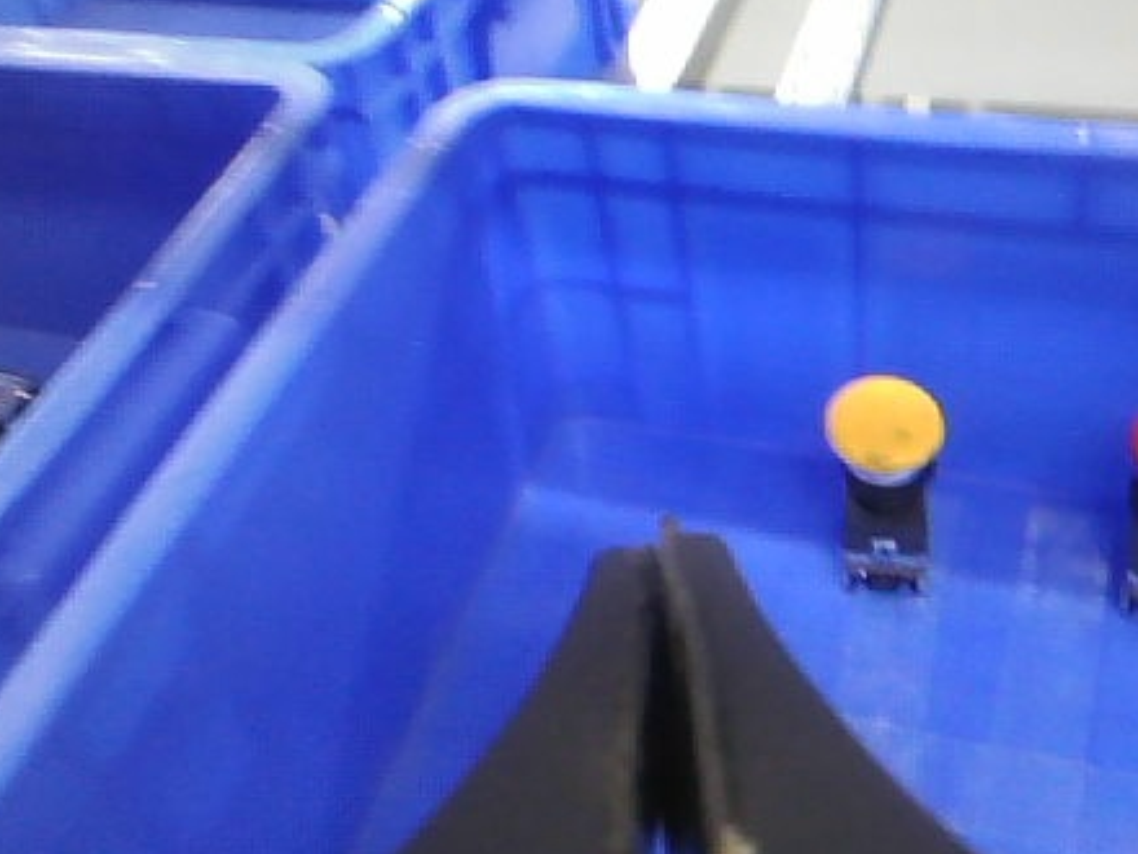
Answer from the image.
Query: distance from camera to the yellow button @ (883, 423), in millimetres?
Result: Somewhere near 395 mm.
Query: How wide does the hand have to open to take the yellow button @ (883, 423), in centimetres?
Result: I'd estimate 3.6 cm.
